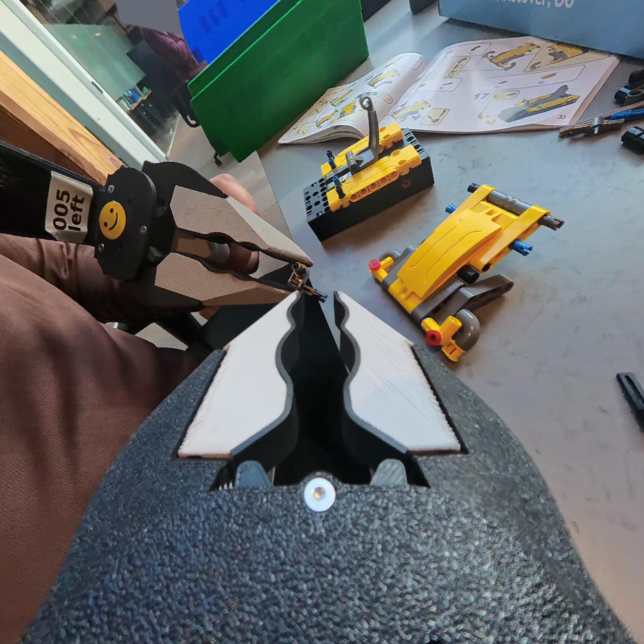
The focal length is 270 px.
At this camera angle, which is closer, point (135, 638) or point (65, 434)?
point (135, 638)

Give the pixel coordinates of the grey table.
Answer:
(522, 400)

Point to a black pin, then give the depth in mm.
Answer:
(315,292), 158 mm

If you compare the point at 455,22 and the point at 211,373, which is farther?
the point at 455,22

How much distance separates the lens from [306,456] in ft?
0.518

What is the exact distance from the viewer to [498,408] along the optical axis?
0.125 meters

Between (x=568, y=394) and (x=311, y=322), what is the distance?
0.495ft

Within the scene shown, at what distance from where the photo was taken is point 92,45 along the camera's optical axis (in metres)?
4.253

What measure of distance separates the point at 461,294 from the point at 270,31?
45.5 cm

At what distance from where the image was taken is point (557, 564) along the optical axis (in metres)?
0.046

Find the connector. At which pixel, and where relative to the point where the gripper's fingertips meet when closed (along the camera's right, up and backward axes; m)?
(299,276), offset (-0.013, 0.012, -0.002)

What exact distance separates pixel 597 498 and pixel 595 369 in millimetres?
50

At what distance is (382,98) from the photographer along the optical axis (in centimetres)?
30.3

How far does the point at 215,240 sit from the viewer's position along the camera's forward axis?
174 millimetres

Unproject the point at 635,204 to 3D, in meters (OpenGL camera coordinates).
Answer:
(0.162, 0.061, -0.140)

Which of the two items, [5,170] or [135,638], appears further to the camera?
[5,170]

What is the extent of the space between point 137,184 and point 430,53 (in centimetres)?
38.4

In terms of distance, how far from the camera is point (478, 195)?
0.500ft

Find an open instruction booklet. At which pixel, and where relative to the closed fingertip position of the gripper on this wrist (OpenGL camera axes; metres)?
[488,76], offset (0.152, 0.210, -0.094)

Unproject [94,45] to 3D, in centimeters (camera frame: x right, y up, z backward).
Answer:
(-361.6, 439.9, -429.3)

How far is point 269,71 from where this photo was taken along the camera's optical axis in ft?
1.282
